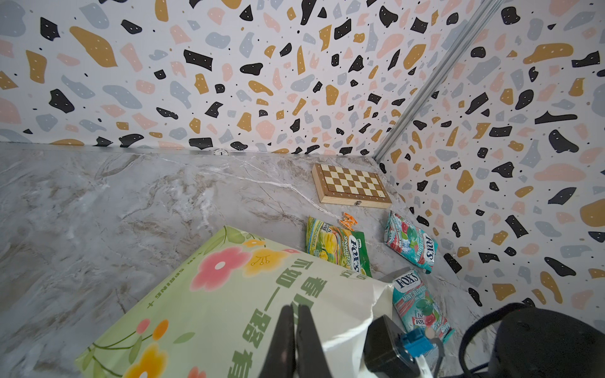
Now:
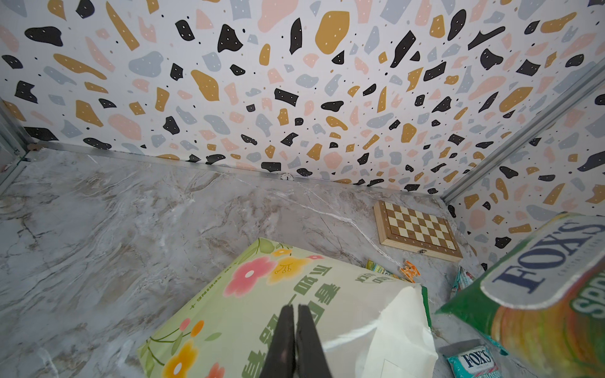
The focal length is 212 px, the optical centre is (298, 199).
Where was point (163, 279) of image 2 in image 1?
[77, 273]
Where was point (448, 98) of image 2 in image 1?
[360, 57]
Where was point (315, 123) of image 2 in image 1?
[238, 89]
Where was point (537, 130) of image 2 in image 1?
[435, 84]
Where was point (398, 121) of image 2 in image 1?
[320, 83]
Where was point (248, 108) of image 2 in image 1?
[156, 74]
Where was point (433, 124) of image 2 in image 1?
[352, 84]
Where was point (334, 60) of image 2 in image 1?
[242, 16]
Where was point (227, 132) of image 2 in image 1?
[138, 106]
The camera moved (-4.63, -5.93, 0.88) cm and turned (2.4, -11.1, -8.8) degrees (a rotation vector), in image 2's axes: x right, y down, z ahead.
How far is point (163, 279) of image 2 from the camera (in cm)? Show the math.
In image 1: (77, 273)
Lens distortion: small
Corrected for the turn = (77, 273) rotated by (-2.4, 11.1, 8.8) degrees = (140, 244)
Shift in y = 244 - 279 = -35 px
Pixels from centre = 244 - 199 = 45 px
Depth = (focal length × move down - pixels from centre × move ahead) / shift = (212 × (-5.93) - 45 × 0.88) / (-35) = (-1257.16 - 39.6) / (-35) = -1296.76 / (-35) = 37.1 cm
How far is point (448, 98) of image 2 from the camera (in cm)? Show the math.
In image 1: (360, 57)
Lens distortion: small, but non-square pixels can throw off triangulation
Depth by eye ≈ 50.6 cm
